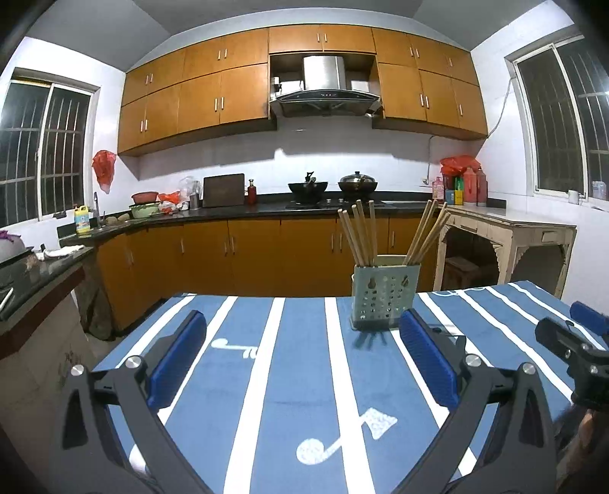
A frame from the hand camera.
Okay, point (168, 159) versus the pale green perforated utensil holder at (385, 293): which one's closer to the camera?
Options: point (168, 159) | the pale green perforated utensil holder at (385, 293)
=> the pale green perforated utensil holder at (385, 293)
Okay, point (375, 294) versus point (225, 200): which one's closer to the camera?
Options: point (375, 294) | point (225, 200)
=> point (375, 294)
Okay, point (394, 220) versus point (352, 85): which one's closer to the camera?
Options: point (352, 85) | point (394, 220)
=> point (394, 220)
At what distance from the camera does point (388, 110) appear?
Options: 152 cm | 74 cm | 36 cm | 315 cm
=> 152 cm
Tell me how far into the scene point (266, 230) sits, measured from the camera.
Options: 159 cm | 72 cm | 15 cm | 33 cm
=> 159 cm
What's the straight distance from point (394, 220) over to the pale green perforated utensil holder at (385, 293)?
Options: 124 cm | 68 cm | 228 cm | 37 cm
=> 124 cm
